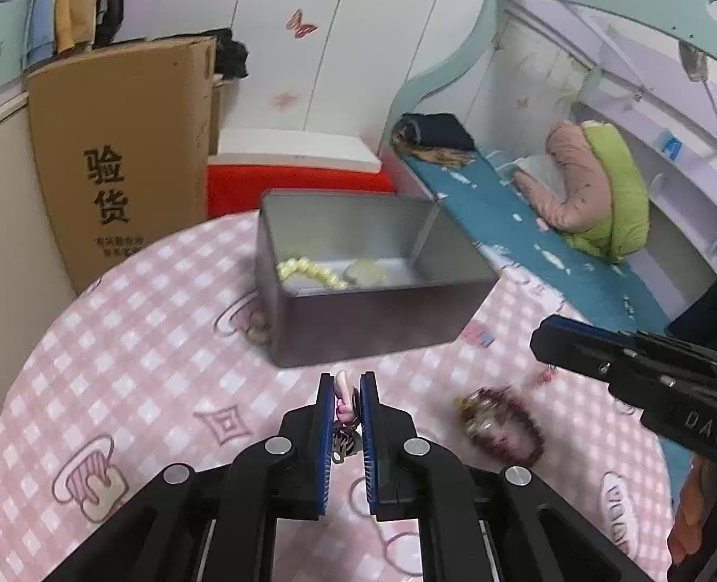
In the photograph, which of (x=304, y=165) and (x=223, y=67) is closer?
(x=223, y=67)

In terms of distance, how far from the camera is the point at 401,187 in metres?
1.36

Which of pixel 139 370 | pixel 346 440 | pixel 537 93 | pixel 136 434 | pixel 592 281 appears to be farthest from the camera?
pixel 537 93

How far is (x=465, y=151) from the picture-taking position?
135.7cm

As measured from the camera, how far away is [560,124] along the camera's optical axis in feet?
4.09

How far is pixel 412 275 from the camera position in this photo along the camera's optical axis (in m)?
0.29

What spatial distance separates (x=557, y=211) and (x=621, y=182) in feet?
1.19

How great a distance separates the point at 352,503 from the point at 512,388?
152mm

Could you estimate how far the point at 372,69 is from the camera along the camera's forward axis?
1.24 m

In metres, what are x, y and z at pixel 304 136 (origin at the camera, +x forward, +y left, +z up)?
(1.332, 0.235, 0.683)

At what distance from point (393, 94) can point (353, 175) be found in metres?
0.53

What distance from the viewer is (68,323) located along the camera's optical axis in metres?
0.17

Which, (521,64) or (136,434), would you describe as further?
(521,64)

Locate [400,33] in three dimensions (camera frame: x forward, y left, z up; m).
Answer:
(1.122, -0.192, 1.136)

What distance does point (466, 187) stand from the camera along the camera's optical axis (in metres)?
1.26

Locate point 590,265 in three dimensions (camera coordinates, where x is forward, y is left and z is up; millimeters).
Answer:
(1157, -988, 115)

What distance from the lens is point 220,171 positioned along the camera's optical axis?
104.7 centimetres

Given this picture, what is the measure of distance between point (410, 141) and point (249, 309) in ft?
4.29

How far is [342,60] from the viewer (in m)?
1.18

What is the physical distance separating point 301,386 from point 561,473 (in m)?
0.20

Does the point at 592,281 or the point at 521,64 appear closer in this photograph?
the point at 592,281

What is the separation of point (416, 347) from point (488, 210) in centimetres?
110.0

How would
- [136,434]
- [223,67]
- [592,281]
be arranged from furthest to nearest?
[592,281], [223,67], [136,434]
